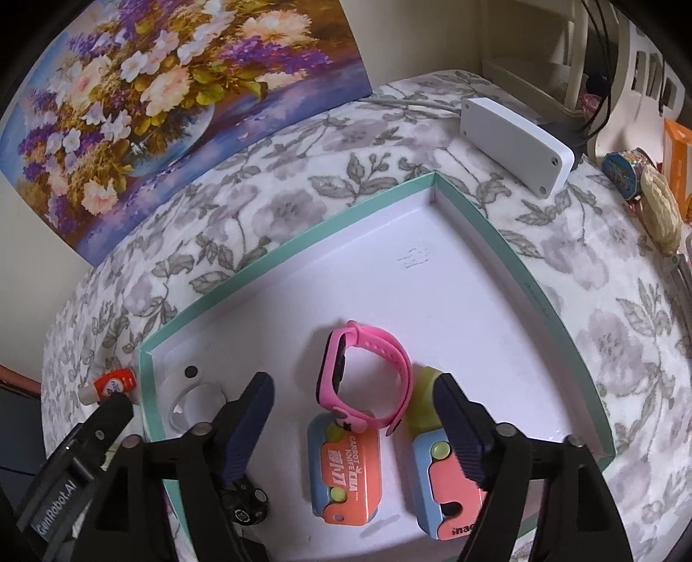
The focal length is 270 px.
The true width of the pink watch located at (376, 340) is 48 millimetres.
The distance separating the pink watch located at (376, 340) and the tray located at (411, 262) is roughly 63 millimetres.
